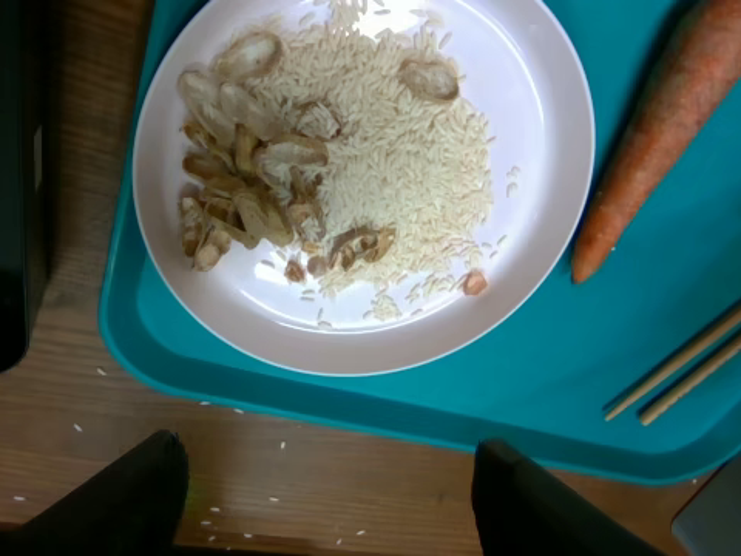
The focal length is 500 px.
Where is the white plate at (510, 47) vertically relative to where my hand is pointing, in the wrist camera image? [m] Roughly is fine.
Estimate: 0.07 m up.
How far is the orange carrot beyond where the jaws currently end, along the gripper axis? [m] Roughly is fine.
0.13 m or so.
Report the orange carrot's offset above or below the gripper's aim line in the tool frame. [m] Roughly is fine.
Estimate: 0.06 m up.
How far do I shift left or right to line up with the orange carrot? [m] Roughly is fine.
0.14 m right.
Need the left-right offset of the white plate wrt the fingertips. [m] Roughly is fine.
I'd say 0.07 m right.
